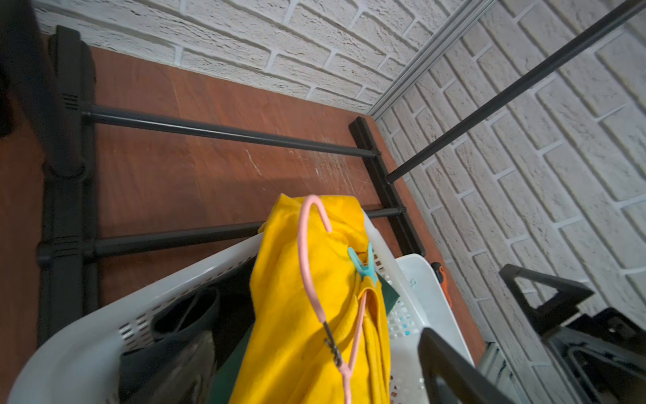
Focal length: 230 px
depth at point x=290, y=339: 154 mm
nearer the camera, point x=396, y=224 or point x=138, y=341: point x=138, y=341
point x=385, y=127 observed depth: 797 mm
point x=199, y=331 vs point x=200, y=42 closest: point x=199, y=331
